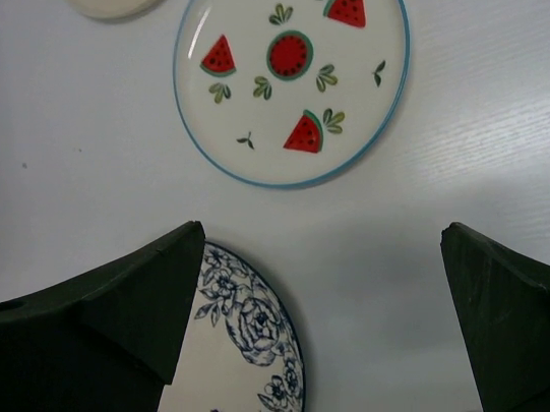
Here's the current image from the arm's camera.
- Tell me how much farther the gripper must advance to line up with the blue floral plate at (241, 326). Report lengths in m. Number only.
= 0.042
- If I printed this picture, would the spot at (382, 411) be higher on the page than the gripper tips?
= no
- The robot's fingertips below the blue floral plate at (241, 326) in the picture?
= no
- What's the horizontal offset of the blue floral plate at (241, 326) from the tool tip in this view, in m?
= 0.071 to the left
